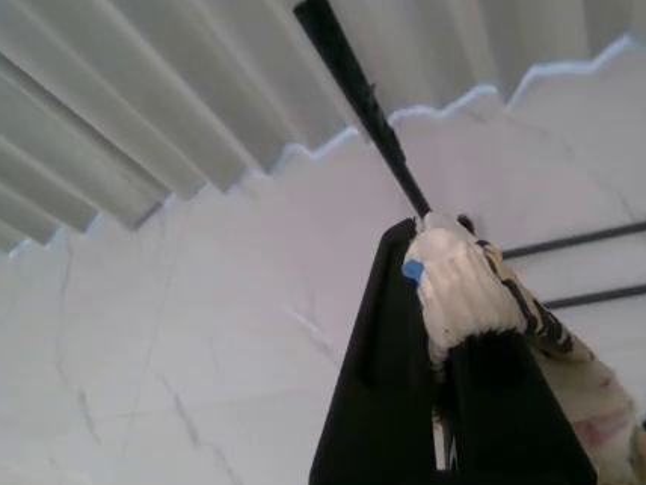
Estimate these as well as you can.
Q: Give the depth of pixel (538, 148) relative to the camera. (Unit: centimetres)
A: 119.8
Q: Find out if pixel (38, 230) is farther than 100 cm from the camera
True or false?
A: True
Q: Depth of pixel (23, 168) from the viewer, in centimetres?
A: 170.3
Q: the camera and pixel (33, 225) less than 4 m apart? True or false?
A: True
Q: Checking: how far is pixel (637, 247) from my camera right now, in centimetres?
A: 94.5
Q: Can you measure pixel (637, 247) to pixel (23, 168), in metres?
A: 1.798
